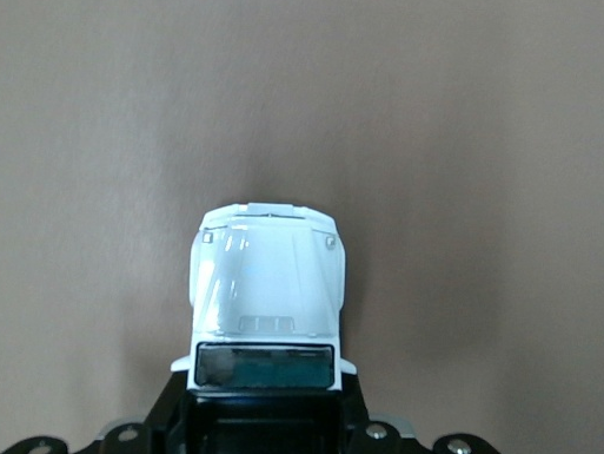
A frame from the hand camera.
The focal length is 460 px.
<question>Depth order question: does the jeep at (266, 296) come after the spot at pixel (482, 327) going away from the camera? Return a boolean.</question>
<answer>False</answer>
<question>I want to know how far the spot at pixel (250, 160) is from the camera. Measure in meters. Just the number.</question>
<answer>0.17</answer>
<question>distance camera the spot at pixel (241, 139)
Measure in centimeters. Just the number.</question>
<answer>17</answer>
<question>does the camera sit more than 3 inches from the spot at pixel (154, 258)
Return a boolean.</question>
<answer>True</answer>
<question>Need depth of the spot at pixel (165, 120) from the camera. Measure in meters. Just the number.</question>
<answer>0.16</answer>
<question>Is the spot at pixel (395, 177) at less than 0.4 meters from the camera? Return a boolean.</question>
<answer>True</answer>
